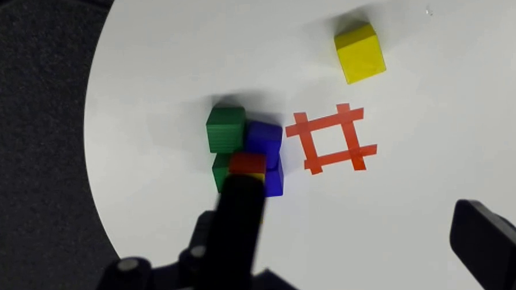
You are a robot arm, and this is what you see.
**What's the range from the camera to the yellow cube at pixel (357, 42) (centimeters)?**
Its depth is about 47.3 cm.

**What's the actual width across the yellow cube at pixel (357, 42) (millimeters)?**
About 48 mm.

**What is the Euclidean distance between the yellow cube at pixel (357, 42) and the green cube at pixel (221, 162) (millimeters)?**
Estimated: 259 mm.

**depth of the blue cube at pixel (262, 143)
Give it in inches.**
The camera is 22.1 in from the blue cube at pixel (262, 143).

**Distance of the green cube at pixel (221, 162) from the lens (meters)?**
Looks like 0.598 m.

